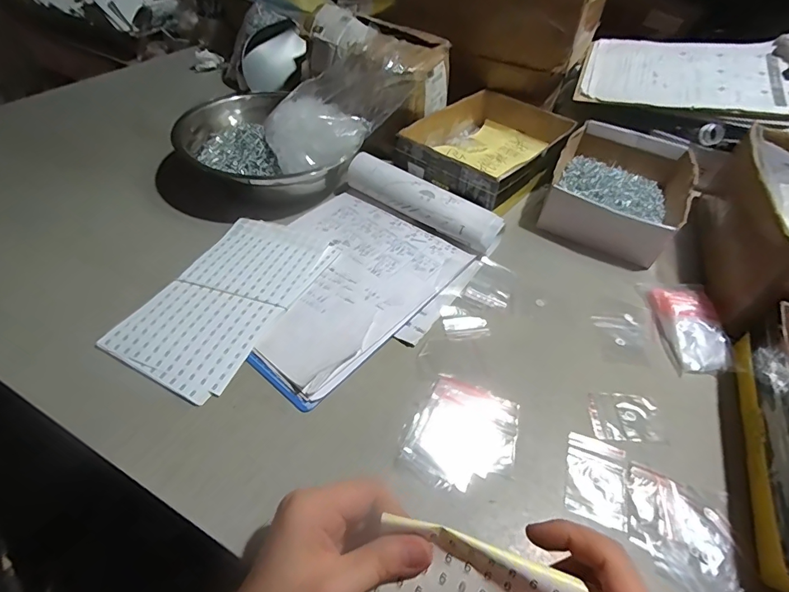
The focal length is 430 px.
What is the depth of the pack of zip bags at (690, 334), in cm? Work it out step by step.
Edge pixels: (638, 285), (730, 367)
Real size: about 13.7 cm
Size in the image = sqrt((730 - 638)^2 + (367 - 285)^2) = 123 px
Distance = focal length * real size / size in the image = 430 * 13.7 / 123 = 47.9 cm
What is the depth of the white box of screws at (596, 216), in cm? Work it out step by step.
Edge pixels: (553, 170), (687, 219)
Real size: about 20.5 cm
Size in the image = sqrt((687 - 553)^2 + (219 - 170)^2) = 143 px
Distance = focal length * real size / size in the image = 430 * 20.5 / 143 = 61.6 cm
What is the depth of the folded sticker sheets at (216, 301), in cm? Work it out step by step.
Edge pixels: (282, 225), (150, 379)
Real size: about 21.5 cm
Size in the image = sqrt((282 - 150)^2 + (379 - 225)^2) = 203 px
Distance = focal length * real size / size in the image = 430 * 21.5 / 203 = 45.5 cm
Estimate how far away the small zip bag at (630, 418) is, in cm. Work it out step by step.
Edge pixels: (589, 416), (661, 416)
Real size: about 6.8 cm
Size in the image = 661 - 589 = 72 px
Distance = focal length * real size / size in the image = 430 * 6.8 / 72 = 40.6 cm
